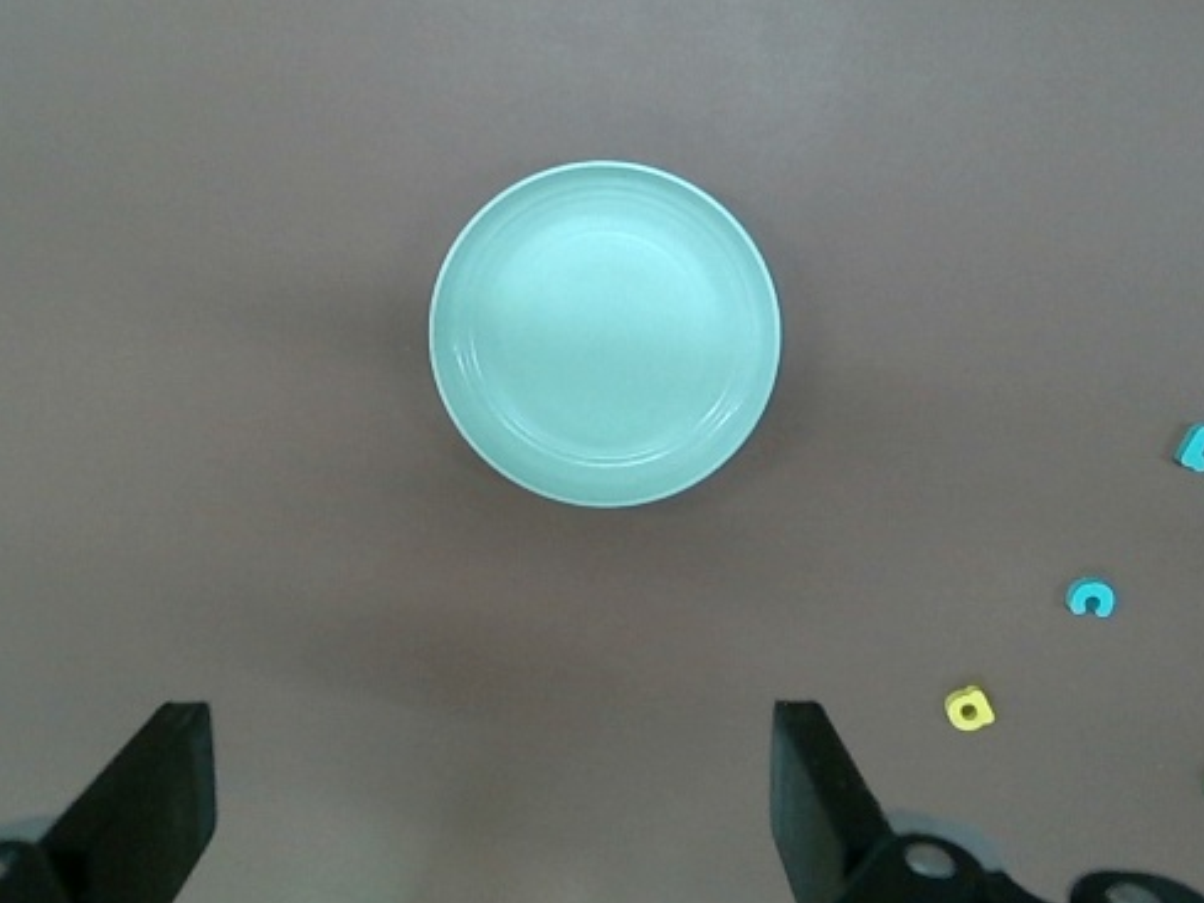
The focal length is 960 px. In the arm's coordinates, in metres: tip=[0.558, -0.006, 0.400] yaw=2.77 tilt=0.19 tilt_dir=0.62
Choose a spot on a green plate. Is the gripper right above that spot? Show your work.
Green plate: pixel (605, 302)
Where the gripper would land: (608, 302)
Offset right in the picture ~ -0.001 m
Offset up in the picture ~ 0.001 m
Picture right, in the arm's axes = (cos(yaw), sin(yaw)) = (cos(2.77), sin(2.77)) = (-0.932, 0.363)
Picture up, in the arm's axes = (-sin(yaw), cos(yaw)) = (-0.363, -0.932)
Move = offset right * picture right + offset up * picture up = -0.001 * (-0.932, 0.363) + 0.001 * (-0.363, -0.932) = (0.001, -0.001) m
New position = tip + move = (0.558, -0.006) + (0.001, -0.001) = (0.559, -0.007) m
Length of the move = sqrt(0.001**2 + (-0.001)**2) = 0.001 m
Lined up (within 0.02 m)? 0.001 < 0.02, so yes
